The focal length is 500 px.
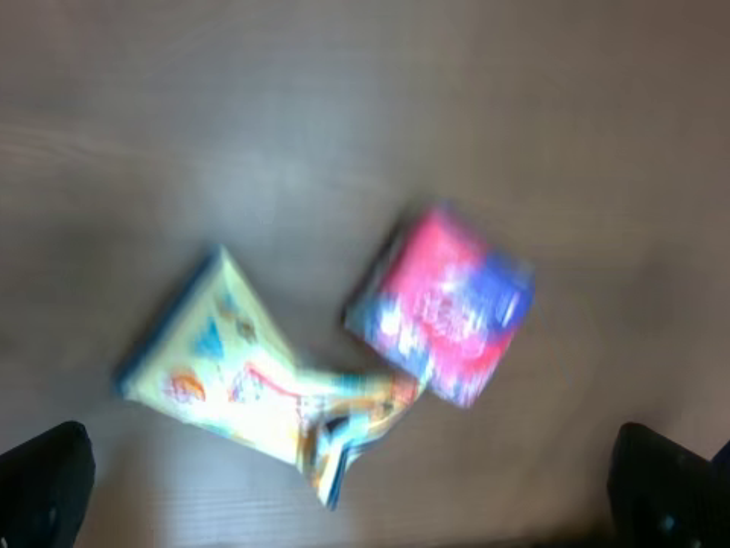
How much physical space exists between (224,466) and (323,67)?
1.152 ft

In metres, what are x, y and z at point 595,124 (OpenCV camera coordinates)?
(0.236, -0.154, 0.514)

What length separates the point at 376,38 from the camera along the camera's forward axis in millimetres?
427

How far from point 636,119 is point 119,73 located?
50.1cm

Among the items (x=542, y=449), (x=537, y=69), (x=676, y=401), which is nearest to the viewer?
(x=537, y=69)

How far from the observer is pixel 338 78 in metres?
0.419

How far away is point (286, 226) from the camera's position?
0.417 metres

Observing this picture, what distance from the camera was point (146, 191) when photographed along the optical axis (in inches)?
14.83

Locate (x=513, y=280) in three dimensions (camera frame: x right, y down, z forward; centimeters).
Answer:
(12.8, 0.6, 43.3)

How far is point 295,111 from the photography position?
1.344ft

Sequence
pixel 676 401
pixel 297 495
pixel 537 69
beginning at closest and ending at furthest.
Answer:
pixel 297 495 < pixel 537 69 < pixel 676 401

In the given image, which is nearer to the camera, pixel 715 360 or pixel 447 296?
pixel 447 296

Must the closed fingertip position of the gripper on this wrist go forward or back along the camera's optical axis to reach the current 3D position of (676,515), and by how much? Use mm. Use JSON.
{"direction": "back", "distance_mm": 18}

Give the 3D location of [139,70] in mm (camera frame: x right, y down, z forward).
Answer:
(-171, -154, 366)

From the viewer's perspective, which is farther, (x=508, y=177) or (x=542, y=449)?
(x=542, y=449)

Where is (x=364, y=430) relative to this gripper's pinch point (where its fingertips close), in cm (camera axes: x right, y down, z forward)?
(0.4, 10.6, 34.8)

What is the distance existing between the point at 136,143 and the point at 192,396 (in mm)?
198

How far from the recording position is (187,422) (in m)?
0.406

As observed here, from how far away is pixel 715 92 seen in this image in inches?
22.20

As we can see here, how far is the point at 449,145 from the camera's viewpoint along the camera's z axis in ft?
1.512

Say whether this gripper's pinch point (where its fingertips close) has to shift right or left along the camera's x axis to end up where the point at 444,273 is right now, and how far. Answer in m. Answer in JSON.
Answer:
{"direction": "right", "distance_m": 0.070}

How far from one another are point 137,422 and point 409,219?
0.290 m

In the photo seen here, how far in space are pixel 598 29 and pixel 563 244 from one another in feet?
0.711

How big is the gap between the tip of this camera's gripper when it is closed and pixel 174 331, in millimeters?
304

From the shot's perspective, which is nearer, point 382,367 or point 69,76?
point 69,76

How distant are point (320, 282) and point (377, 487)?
0.210 m

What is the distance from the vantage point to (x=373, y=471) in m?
0.472
